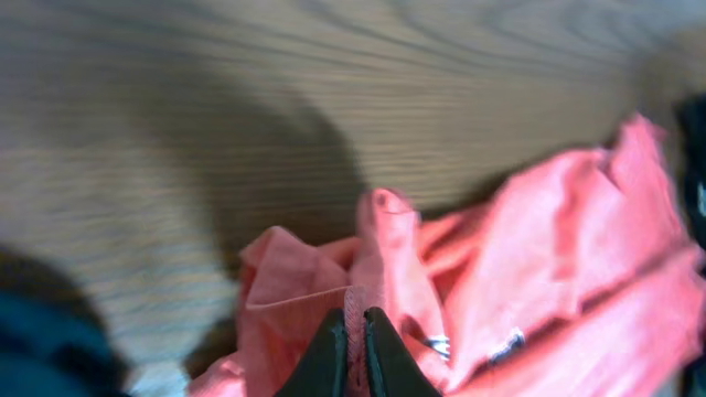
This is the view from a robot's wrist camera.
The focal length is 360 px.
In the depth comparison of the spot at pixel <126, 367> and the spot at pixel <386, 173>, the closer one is the spot at pixel <126, 367>.
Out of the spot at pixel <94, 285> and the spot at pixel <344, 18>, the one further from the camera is the spot at pixel <344, 18>.
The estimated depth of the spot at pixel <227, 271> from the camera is 22.0 centimeters.
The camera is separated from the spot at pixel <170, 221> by 20.7 centimeters.
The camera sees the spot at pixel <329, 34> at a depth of 26.4 centimeters.
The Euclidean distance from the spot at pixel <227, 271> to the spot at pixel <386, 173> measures 13.5 centimeters.
